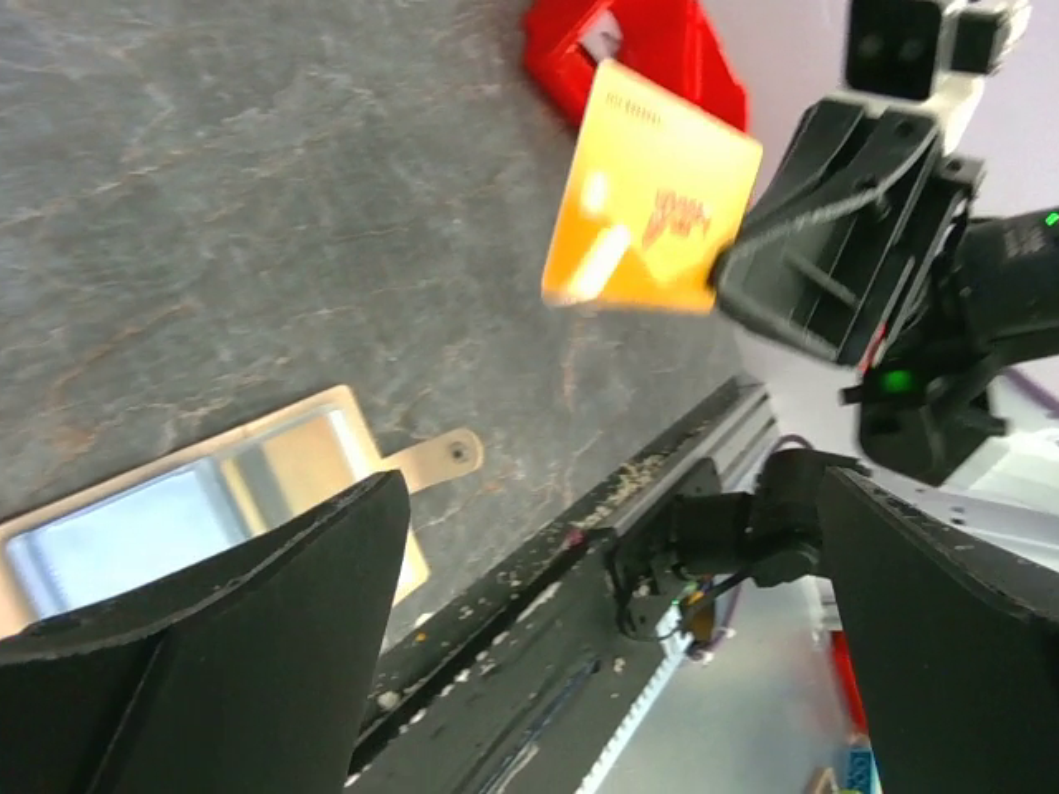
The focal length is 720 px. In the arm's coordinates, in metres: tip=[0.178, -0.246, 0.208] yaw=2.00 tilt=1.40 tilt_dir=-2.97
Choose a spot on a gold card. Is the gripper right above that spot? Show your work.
Gold card: pixel (661, 181)
Where the gripper would land: (145, 570)
Offset right in the image ≈ 0.014 m
Offset up in the image ≈ 0.087 m
Image right, in the arm's axes = (cos(yaw), sin(yaw)) = (cos(2.00), sin(2.00)) = (-0.416, 0.909)
Image up, in the arm's axes = (-sin(yaw), cos(yaw)) = (-0.909, -0.416)
Move = offset right × image right + offset up × image up = 0.014 × (-0.416, 0.909) + 0.087 × (-0.909, -0.416) = (-0.085, -0.023) m
New position = tip + move = (0.178, -0.246) + (-0.085, -0.023) = (0.093, -0.269) m
Distance to move = √((-0.085)² + (-0.023)²) = 0.088 m
Lined up (within 0.02 m)? 0.088 ≥ 0.02, so no
